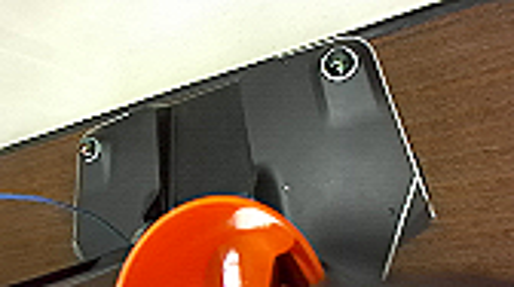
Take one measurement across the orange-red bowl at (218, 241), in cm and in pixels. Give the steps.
Real size ≈ 7.2 cm
Endpoints: (139, 241), (304, 241)
Size in the image = 304 - 139 = 165 px
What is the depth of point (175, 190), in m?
0.544
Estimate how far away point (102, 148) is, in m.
0.605
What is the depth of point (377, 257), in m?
0.360
